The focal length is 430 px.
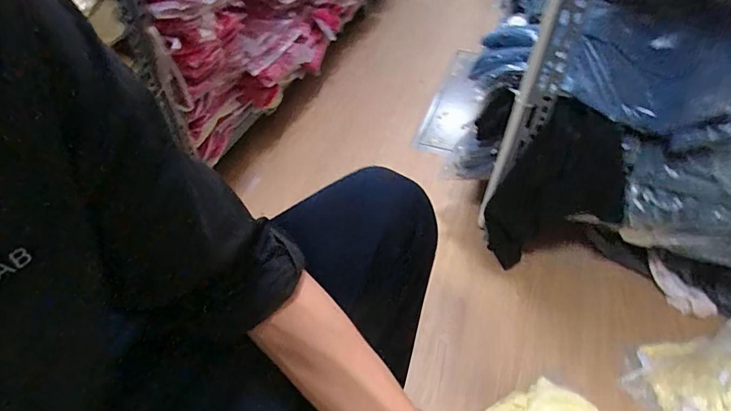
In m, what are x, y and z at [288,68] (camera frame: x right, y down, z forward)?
(-0.211, -0.378, 1.178)

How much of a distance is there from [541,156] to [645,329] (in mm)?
403

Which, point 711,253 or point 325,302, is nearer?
point 325,302

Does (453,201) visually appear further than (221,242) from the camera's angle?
Yes

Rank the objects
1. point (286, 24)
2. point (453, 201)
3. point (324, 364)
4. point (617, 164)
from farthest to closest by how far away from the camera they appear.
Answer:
1. point (286, 24)
2. point (453, 201)
3. point (617, 164)
4. point (324, 364)

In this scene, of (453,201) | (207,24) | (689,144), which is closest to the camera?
(689,144)

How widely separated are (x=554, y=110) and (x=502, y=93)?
97 mm

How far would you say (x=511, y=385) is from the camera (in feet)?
2.512

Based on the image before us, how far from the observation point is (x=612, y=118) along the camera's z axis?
0.698 metres

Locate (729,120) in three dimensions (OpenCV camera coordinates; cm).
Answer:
(50.7, -11.8, 59.5)

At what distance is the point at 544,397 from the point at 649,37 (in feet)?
2.113

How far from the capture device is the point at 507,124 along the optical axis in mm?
752

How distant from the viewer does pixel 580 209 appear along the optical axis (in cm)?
78.0

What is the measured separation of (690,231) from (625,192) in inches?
4.34

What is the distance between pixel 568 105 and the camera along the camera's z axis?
68.4 centimetres

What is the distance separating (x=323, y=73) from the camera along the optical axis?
1.344 m

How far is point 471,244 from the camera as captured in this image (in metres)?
0.980

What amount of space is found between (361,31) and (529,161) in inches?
44.59

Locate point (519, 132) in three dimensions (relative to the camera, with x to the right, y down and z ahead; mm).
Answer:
(272, -129, 752)

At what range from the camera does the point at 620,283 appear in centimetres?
88.1

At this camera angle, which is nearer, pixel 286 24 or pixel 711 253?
pixel 711 253

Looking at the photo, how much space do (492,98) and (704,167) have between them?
1.125ft

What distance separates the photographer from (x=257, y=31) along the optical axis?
1.132 m
